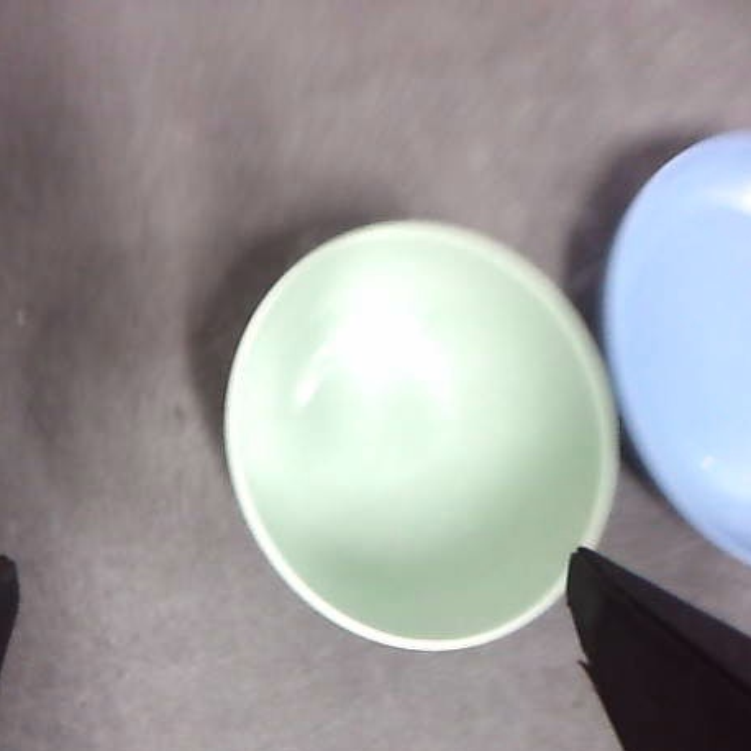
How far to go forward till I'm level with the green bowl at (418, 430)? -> ~16.1 centimeters.
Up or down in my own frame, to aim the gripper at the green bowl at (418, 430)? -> Down.
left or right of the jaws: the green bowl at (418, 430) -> Right.
